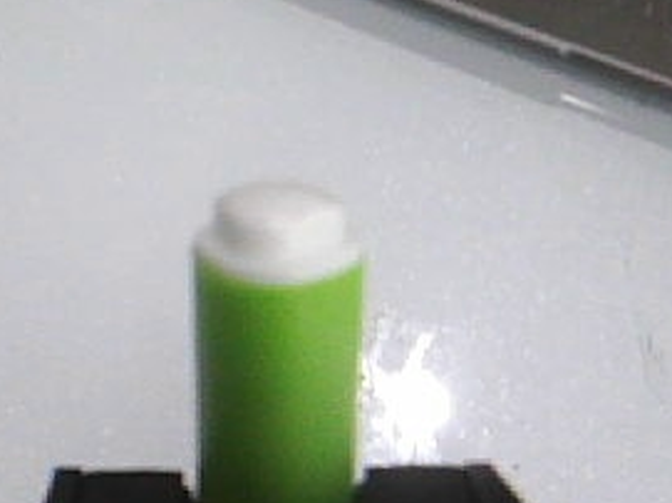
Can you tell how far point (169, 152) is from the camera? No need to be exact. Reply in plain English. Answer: It's about 371 millimetres away.
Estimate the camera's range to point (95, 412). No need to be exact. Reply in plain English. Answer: Roughly 317 millimetres from the viewpoint.
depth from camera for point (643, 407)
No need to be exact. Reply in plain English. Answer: Estimated at 320 millimetres.
